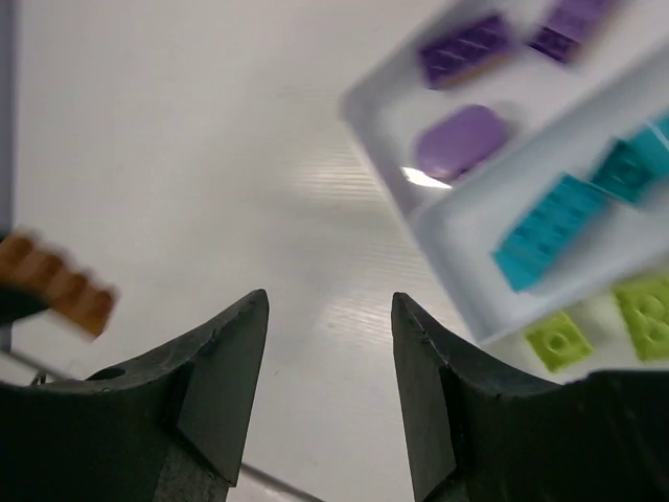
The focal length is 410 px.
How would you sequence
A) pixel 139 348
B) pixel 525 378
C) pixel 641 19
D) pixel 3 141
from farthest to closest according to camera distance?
pixel 3 141 > pixel 139 348 > pixel 641 19 > pixel 525 378

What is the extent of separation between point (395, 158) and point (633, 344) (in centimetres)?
20.1

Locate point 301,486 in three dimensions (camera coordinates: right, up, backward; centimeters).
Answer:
(-4.0, -23.1, -39.6)

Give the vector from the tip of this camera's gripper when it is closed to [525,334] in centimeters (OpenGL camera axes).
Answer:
(12.4, -3.7, -11.6)

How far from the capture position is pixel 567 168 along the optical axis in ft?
0.878

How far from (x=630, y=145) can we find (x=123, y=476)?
279mm

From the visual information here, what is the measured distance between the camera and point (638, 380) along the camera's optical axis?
0.033 meters

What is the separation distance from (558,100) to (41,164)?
66.3 centimetres

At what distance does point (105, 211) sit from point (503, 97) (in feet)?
1.579

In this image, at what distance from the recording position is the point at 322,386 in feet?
1.235

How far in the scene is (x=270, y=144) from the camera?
0.385m

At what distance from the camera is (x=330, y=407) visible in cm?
37.3

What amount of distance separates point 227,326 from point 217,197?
0.341m

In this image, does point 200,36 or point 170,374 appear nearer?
point 170,374

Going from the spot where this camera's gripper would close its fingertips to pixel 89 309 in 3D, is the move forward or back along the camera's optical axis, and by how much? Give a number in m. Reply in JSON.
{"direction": "forward", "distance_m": 0.083}

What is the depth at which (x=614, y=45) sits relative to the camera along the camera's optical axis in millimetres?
251

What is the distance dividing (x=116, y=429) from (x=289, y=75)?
36.5 cm

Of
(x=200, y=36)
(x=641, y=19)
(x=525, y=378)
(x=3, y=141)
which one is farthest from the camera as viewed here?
(x=3, y=141)

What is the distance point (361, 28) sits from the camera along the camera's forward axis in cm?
33.3

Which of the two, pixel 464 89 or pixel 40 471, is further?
pixel 464 89

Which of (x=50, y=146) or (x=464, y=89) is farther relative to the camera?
(x=50, y=146)

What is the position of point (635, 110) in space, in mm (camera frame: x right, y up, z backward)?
(179, 85, -248)

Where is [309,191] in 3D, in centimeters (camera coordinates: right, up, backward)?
(-2.9, 5.1, -36.8)

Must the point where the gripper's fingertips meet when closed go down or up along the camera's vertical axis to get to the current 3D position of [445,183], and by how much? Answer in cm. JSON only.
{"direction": "up", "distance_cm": 6.7}

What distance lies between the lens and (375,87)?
12.95 inches

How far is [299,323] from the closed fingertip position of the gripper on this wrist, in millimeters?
243

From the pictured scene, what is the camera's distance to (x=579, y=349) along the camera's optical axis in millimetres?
252
